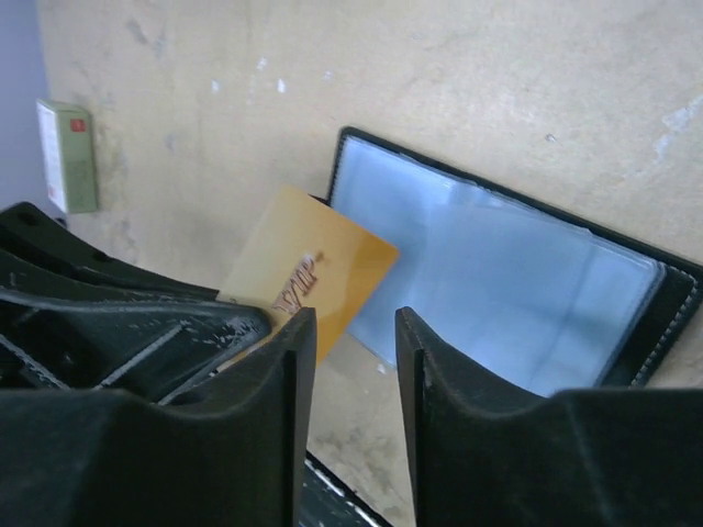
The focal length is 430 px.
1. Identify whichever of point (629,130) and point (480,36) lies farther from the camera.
point (480,36)
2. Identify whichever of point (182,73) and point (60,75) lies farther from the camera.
point (60,75)
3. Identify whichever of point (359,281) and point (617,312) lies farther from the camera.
point (359,281)
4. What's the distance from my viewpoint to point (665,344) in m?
roughly 0.132 m
